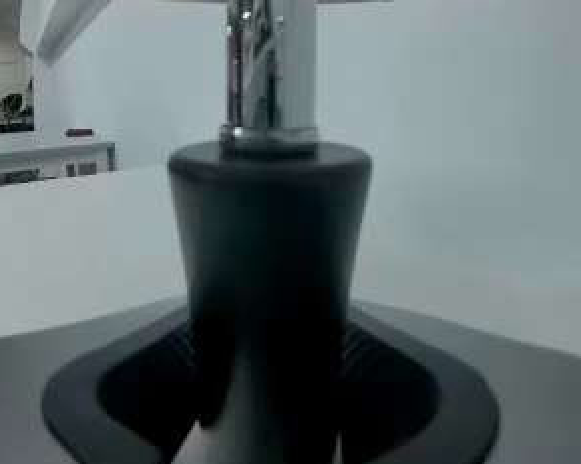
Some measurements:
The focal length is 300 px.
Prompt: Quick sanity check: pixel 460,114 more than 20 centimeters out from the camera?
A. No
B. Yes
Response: B. Yes

